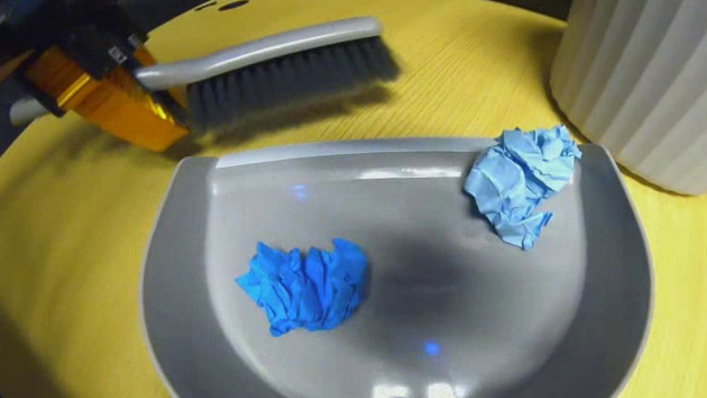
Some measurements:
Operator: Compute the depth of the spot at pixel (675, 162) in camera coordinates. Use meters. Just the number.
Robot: 0.169
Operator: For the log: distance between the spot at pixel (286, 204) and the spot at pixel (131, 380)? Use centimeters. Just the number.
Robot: 15.2
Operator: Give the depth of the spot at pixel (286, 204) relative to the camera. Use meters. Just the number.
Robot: 0.183
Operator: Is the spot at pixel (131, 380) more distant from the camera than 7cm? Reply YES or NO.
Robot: YES
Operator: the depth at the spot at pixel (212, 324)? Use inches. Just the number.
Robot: 5.8
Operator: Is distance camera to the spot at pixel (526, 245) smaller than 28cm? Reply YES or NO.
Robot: YES
